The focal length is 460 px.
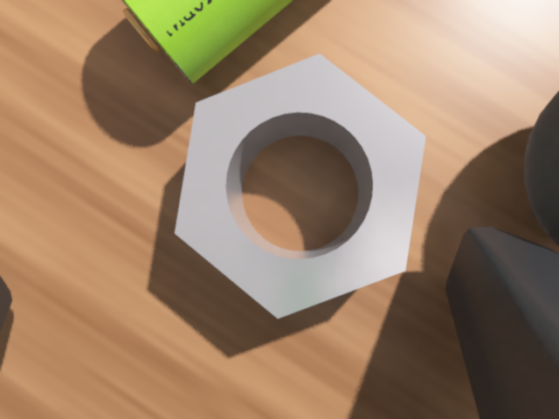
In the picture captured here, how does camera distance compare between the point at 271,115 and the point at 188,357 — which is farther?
the point at 188,357

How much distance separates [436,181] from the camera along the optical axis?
9.5 centimetres

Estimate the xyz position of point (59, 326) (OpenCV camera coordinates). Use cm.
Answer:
(-4.7, 2.5, 9.8)

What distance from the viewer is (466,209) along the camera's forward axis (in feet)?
0.309

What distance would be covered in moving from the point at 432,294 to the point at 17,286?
0.289 ft

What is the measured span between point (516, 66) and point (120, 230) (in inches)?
3.52

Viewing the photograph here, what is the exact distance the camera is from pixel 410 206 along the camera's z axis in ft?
0.244

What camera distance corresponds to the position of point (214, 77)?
9.8cm

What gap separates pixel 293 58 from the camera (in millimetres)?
97

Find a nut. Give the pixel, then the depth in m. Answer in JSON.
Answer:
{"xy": [327, 118], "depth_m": 0.076}

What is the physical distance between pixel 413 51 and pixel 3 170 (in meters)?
0.091

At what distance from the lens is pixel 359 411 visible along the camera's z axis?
0.094 metres

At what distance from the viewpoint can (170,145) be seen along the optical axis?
9.8cm

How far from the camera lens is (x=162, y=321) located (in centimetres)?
9.7

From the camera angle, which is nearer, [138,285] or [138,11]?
[138,11]

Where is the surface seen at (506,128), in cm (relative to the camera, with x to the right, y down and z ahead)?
(4.7, -1.7, 9.4)
